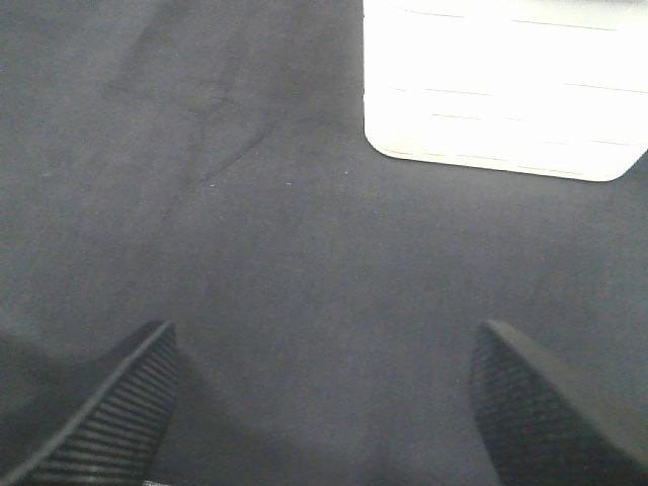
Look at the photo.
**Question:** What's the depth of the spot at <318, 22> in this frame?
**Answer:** Roughly 52.6 cm

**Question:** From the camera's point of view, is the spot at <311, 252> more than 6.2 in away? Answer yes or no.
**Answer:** Yes

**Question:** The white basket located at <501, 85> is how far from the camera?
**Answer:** Roughly 33.3 cm

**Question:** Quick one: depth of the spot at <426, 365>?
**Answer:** Roughly 32.9 cm

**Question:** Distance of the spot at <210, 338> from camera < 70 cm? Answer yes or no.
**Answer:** Yes

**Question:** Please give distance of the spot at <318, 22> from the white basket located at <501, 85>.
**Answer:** Roughly 25.7 cm

